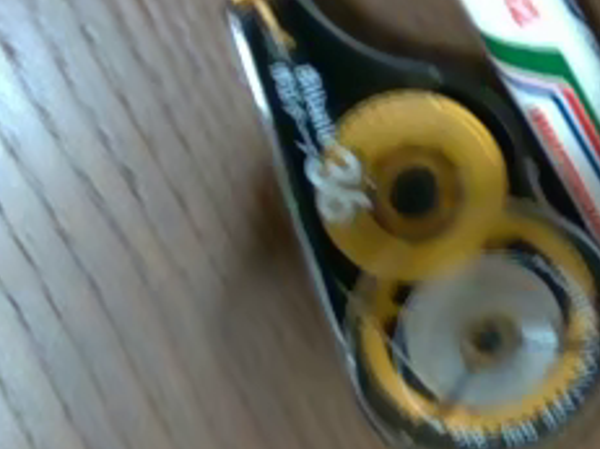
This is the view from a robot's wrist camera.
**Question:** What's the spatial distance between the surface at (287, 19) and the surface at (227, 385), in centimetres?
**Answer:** around 6.4 cm

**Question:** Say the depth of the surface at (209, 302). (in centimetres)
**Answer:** around 14.5 cm

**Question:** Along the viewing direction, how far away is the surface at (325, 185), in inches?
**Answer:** around 5.0 in

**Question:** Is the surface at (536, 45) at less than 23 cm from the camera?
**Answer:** yes

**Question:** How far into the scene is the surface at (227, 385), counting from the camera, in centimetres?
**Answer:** around 14.9 cm

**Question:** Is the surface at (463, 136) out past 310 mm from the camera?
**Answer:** no

